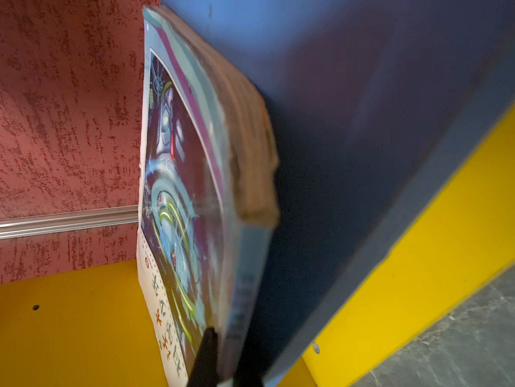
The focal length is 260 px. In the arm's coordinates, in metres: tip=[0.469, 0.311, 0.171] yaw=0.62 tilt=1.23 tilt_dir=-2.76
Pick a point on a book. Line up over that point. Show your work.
Book: pixel (190, 248)
Where the gripper would land: (461, 269)
Error right in the picture ~ -0.044 m
Error up in the picture ~ 0.016 m
Picture right, in the arm's axes = (cos(yaw), sin(yaw)) = (cos(0.62), sin(0.62)) = (0.814, 0.581)
Picture up, in the arm's axes = (-sin(yaw), cos(yaw)) = (-0.581, 0.814)
Move = error right * picture right + error up * picture up = -0.044 * (0.814, 0.581) + 0.016 * (-0.581, 0.814) = (-0.045, -0.013) m
Goal = tip + move = (0.469, 0.311) + (-0.045, -0.013) = (0.424, 0.298) m
Distance to move = sqrt((-0.045)**2 + (-0.013)**2) = 0.047 m
Lined up already (within 0.02 m)? 0.047 >= 0.02, so no
